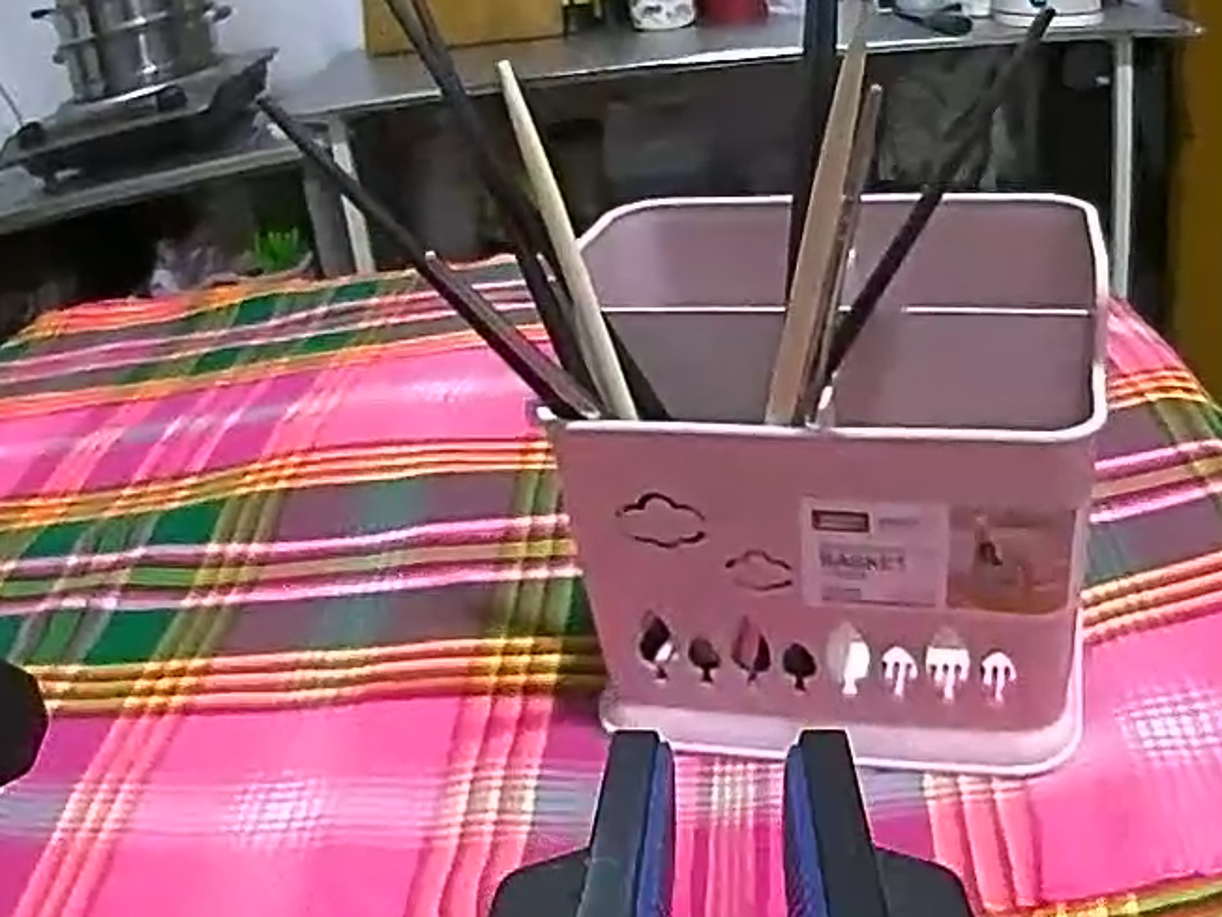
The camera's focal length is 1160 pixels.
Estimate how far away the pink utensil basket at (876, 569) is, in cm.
29.3
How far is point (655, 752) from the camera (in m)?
0.114
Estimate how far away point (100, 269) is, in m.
1.496
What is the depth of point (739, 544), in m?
0.303
